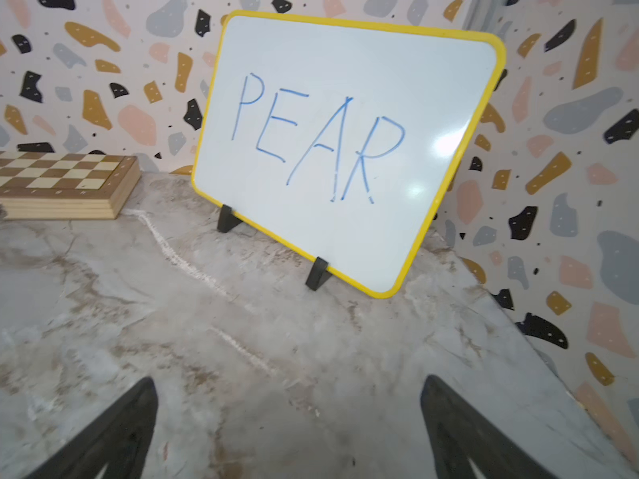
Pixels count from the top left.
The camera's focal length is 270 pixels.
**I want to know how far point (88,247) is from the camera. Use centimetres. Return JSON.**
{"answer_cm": 26.4}

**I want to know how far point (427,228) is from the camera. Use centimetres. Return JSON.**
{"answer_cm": 23.9}

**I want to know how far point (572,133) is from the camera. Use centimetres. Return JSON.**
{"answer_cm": 31.9}

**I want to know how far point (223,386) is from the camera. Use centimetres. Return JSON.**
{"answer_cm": 19.1}

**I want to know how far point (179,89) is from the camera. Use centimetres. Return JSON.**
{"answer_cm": 39.2}

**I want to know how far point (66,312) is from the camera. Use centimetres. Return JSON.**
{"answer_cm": 20.6}

